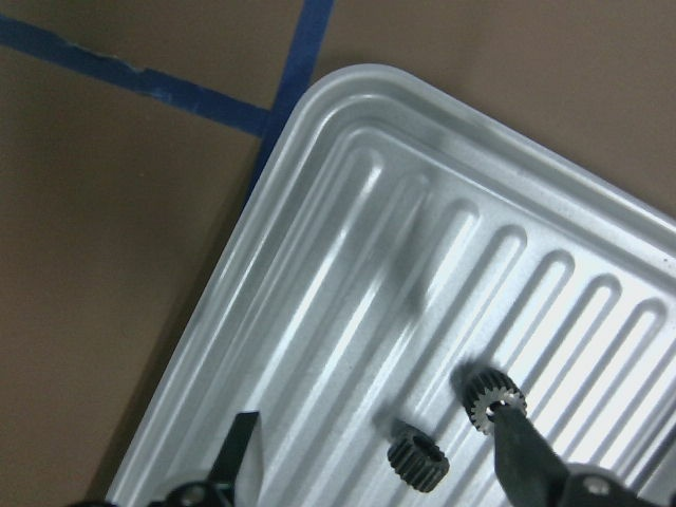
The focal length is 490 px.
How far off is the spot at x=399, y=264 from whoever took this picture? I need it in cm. 18.3 cm
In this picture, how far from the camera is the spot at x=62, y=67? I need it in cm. 17.4 cm
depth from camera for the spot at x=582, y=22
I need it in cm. 16.7 cm
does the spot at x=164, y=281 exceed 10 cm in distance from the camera Yes
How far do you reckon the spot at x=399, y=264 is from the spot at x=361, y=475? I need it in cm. 8.9 cm
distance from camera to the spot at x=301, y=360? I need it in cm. 19.1 cm
